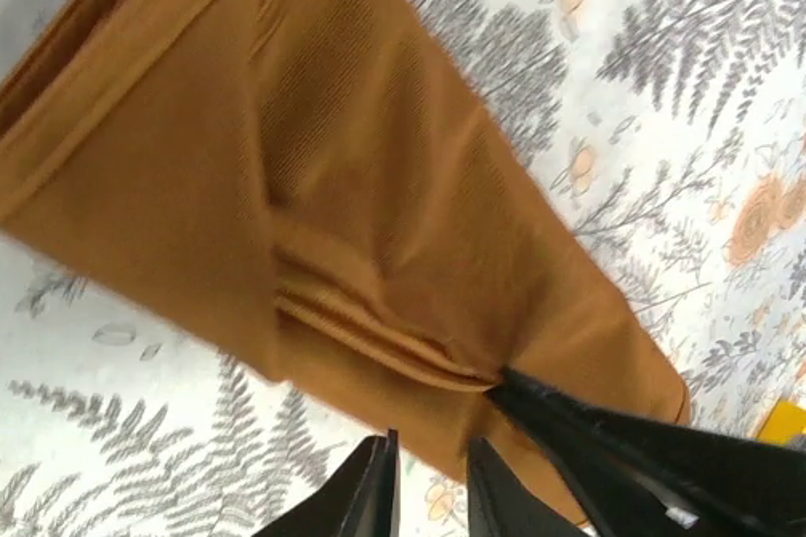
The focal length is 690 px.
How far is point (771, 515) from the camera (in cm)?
14.4
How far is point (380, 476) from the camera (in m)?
0.117
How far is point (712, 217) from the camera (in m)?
0.305
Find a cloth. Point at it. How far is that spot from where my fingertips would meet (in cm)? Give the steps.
Where the fingertips would meet: at (427, 442), depth ~ 14.9 cm
Cloth: at (233, 146), depth ~ 14.3 cm
Forward = object depth - fingertip depth = 14.3 - 14.9 = -0.6 cm
Right of the fingertips ~ -4.0 cm
Down from the fingertips ~ -6.2 cm
Distance = sqrt(forward**2 + right**2 + down**2) = sqrt((-0.6)**2 + (-4.0)**2 + (-6.2)**2) = 7.4 cm
